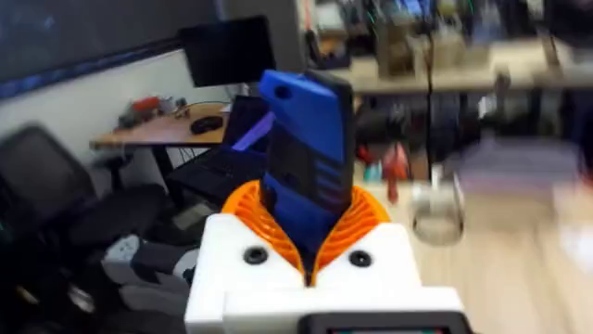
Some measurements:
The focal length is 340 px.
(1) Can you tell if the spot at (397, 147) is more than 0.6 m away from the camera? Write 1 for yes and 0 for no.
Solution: 1
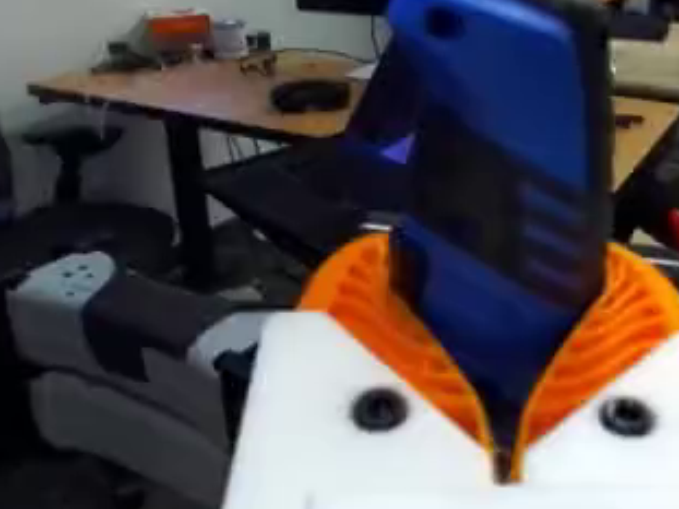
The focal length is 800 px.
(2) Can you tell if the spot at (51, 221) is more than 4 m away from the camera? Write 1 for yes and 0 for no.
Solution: 0
